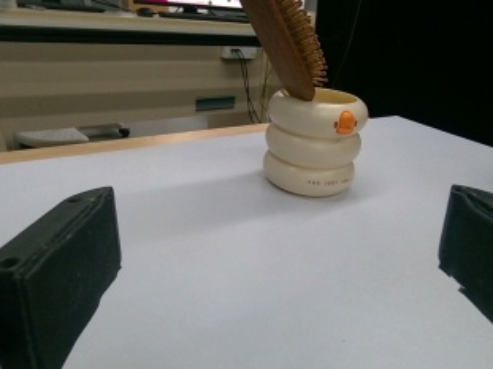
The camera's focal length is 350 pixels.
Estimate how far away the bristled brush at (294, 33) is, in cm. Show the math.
True span ≈ 4.8 cm
Endpoints: (263, 49), (312, 25)
Span in the image = √((312 − 263)² + (49 − 25)²) = 55 px
Distance from the camera = focal length × true span / span in the image = 350 × 4.8 / 55 = 30.5 cm
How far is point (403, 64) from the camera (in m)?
1.502
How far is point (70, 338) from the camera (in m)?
0.070
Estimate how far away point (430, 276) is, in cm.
26.4
